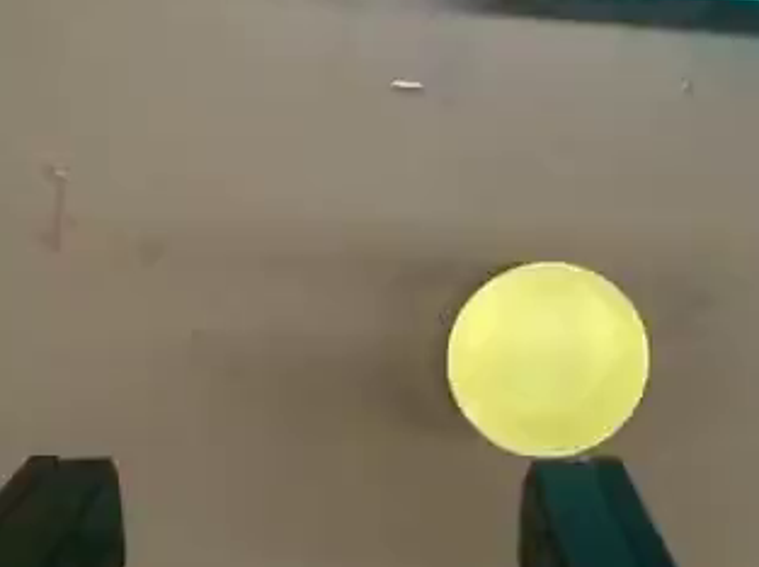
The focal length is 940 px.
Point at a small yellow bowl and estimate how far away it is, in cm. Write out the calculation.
Pixel: (551, 345)
Edges: (478, 429), (617, 290)
Size in pixels = √((617 - 478)² + (429 - 290)²) = 197 px
Physical size ≈ 12.0 cm
Depth = focal length · physical size / size in pixels = 940 · 12.0 / 197 = 57.3 cm
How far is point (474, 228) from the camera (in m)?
0.59
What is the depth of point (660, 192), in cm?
58.7
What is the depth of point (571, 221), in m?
0.59
